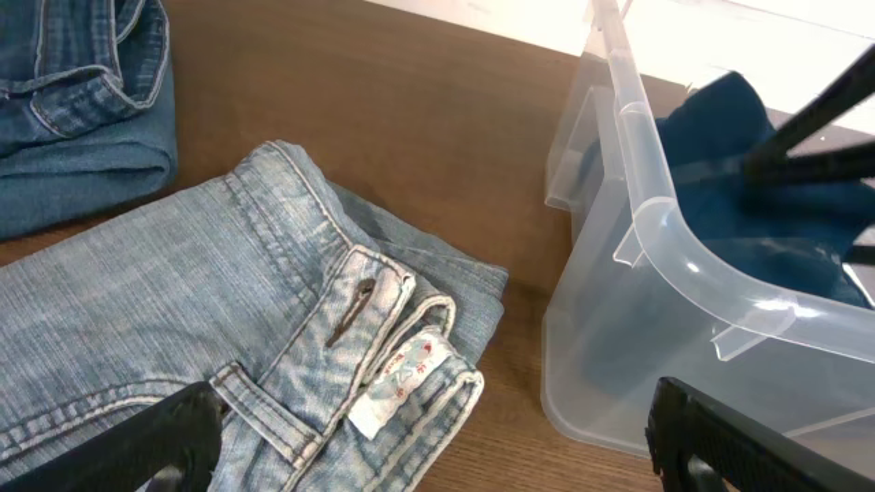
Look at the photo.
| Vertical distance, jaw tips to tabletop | 116 mm |
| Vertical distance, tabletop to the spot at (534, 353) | 0 mm |
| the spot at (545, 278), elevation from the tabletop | 0 mm |
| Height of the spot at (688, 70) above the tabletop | 94 mm |
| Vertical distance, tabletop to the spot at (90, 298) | 37 mm |
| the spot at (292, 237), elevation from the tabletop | 46 mm |
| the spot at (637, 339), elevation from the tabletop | 83 mm |
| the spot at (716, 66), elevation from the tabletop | 101 mm |
